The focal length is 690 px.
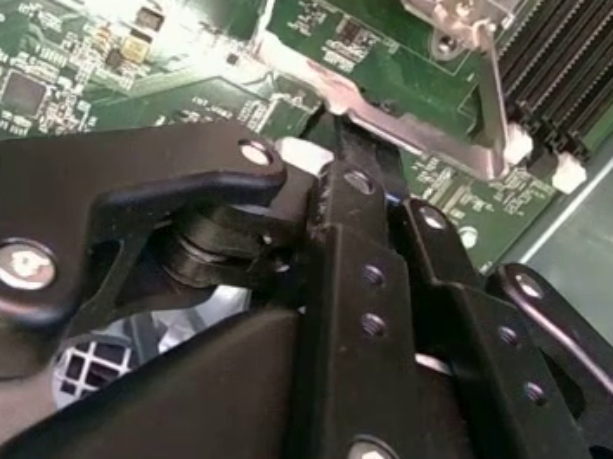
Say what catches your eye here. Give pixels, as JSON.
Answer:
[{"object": "thin metal locking lever", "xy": [501, 101]}]

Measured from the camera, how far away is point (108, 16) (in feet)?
0.611

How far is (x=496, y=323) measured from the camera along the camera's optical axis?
98mm

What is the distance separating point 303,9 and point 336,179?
8.0 centimetres

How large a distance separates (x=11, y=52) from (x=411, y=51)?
11.4 centimetres

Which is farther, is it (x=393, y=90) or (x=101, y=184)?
(x=393, y=90)

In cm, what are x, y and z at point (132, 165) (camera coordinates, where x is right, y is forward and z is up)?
(-2.4, 9.4, 0.9)

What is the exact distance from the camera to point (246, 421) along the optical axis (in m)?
0.071

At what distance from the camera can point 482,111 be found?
0.200 metres

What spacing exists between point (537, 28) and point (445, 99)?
0.033 m

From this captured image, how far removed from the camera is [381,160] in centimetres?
14.8

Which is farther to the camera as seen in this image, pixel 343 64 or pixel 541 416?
pixel 343 64

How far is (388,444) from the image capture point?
2.66 inches

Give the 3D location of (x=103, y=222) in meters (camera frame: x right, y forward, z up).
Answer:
(-0.026, 0.087, 0.001)

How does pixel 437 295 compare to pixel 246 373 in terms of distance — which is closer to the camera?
pixel 246 373

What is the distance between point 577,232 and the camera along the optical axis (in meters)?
0.214

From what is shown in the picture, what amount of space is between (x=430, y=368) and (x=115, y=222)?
0.153 ft

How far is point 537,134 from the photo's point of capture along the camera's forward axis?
20.1 centimetres
